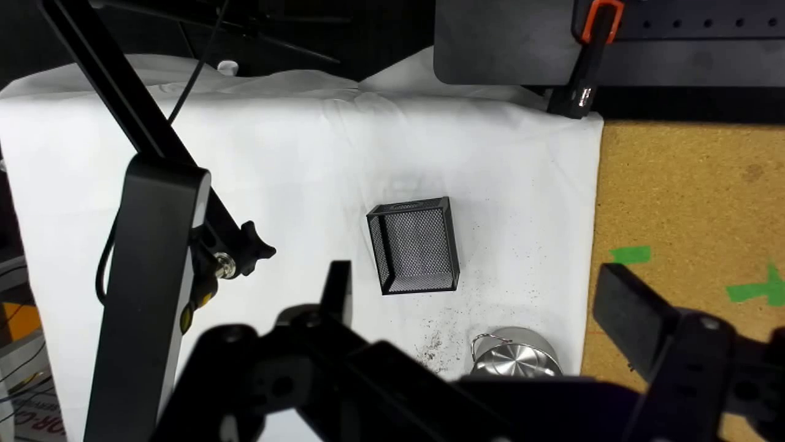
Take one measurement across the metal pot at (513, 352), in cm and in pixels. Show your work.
True size ~ 11.4 cm
Edge pixels: (471, 352), (555, 352)
Apparent size = 555 - 471 = 84 px
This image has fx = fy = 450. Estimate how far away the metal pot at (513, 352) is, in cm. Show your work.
Depth = focal length * true size / apparent size = 450 * 11.4 / 84 = 61.1 cm
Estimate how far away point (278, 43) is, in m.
1.393
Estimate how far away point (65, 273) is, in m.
0.809
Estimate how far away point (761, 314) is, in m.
0.556
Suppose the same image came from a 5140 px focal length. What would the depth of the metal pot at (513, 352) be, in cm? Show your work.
Depth = focal length * true size / apparent size = 5140 * 11.4 / 84 = 697.6 cm
